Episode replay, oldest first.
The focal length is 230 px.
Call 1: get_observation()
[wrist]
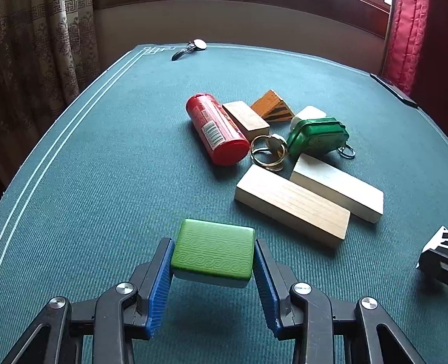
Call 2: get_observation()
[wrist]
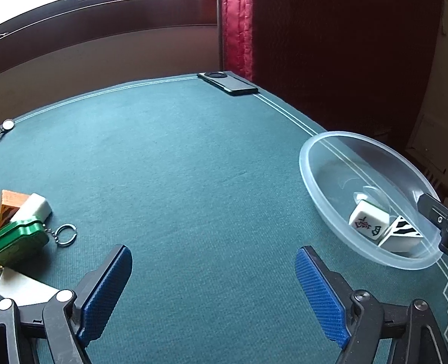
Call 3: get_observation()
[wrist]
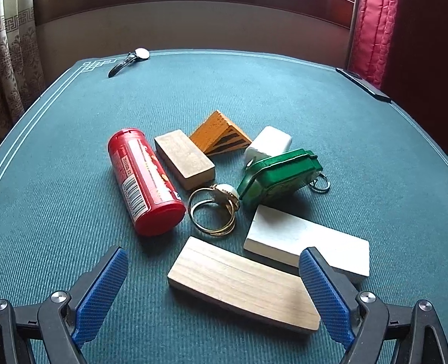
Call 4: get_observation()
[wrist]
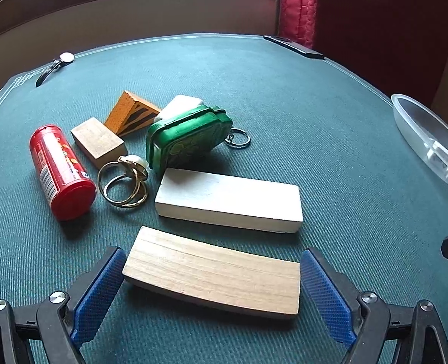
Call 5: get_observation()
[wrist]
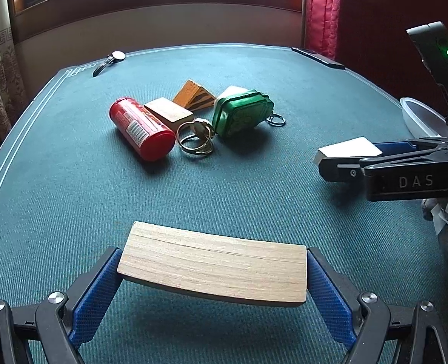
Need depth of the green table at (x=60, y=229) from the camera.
Around 13.9 cm.

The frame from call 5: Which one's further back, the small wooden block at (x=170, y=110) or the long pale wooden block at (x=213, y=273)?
The small wooden block.

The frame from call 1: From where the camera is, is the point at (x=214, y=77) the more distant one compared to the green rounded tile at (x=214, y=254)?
Yes.

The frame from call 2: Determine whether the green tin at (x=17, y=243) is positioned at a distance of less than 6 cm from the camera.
No.

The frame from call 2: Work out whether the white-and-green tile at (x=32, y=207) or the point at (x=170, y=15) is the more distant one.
The point at (x=170, y=15).

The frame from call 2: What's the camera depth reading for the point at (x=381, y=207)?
Around 24.3 cm.

